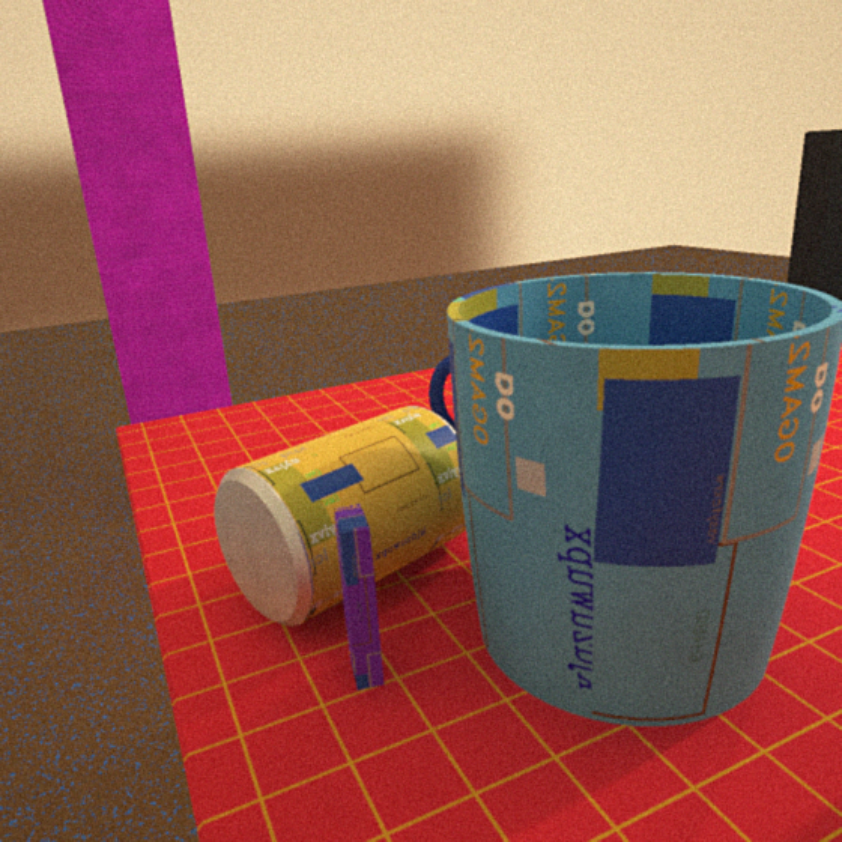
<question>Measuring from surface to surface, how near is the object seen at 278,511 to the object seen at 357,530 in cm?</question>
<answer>1.2 cm</answer>
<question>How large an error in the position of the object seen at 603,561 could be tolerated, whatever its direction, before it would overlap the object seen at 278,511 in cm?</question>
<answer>1.9 cm</answer>
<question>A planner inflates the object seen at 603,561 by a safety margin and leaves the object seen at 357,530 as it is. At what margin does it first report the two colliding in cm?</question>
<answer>3.9 cm</answer>
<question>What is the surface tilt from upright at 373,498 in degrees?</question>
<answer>31 deg</answer>
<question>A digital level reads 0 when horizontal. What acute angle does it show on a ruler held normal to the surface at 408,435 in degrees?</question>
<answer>65 deg</answer>
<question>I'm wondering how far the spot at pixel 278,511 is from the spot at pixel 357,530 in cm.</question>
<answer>4.7 cm</answer>
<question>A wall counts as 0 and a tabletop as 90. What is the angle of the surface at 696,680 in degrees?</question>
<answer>6 deg</answer>
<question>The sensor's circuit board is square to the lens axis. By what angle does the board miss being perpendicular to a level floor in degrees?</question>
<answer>20 deg</answer>
